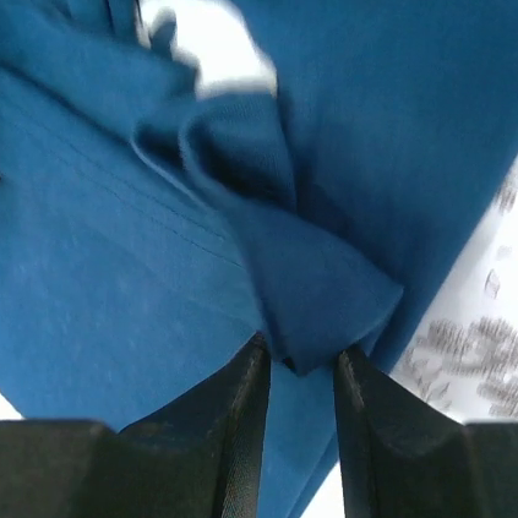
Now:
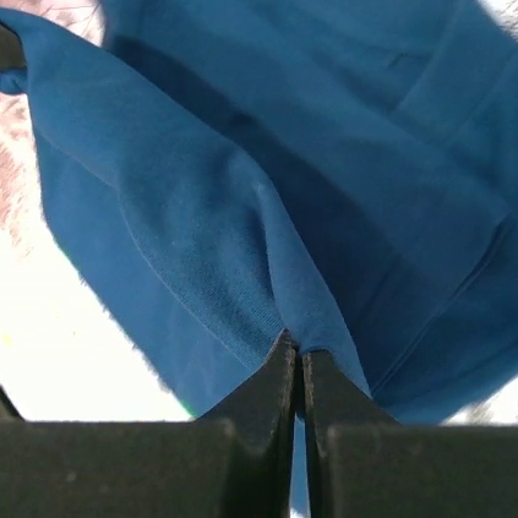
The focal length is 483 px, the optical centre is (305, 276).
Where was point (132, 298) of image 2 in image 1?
hidden
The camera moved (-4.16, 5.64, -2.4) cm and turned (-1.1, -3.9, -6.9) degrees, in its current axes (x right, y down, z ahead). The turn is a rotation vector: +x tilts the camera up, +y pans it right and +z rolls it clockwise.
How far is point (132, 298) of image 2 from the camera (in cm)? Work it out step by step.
Same point in image 1: hidden, so can't triangulate
Depth ≈ 27.1 cm
